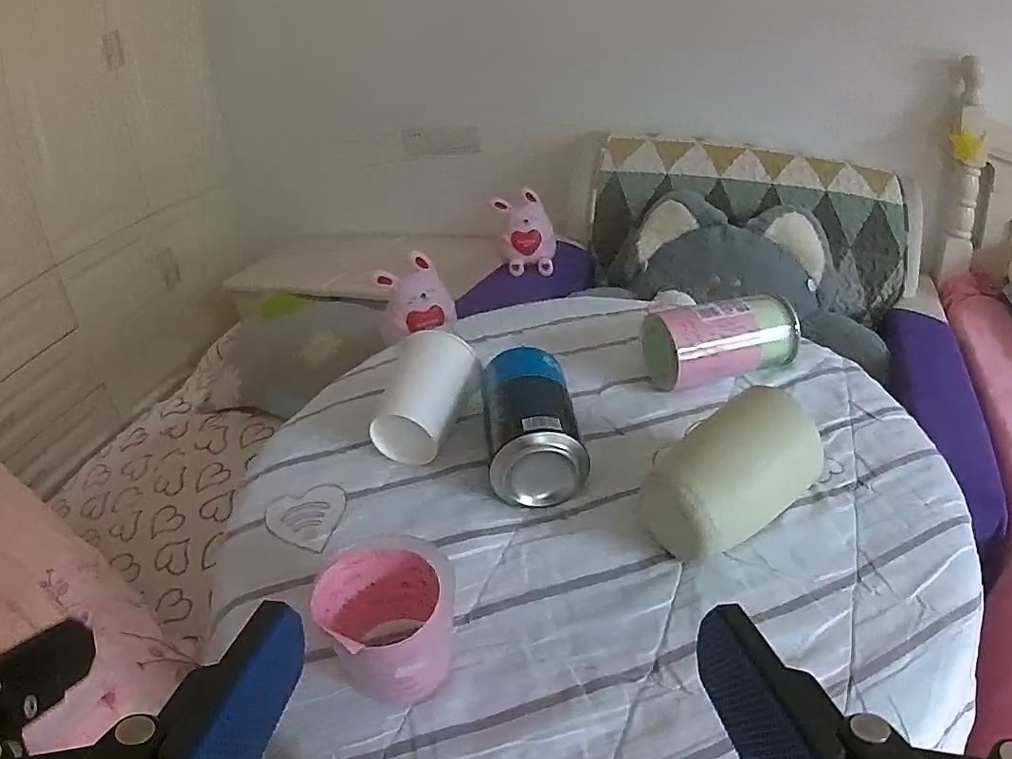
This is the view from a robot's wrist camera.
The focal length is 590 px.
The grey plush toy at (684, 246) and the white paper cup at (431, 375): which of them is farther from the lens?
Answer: The grey plush toy.
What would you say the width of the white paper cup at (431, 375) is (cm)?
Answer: Close to 5.3 centimeters.
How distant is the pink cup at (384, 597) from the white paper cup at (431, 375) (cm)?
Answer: Best guess: 17.9 centimeters.
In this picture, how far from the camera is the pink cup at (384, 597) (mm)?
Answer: Around 304 millimeters.
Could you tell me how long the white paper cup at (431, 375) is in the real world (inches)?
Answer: Looks like 4.2 inches.
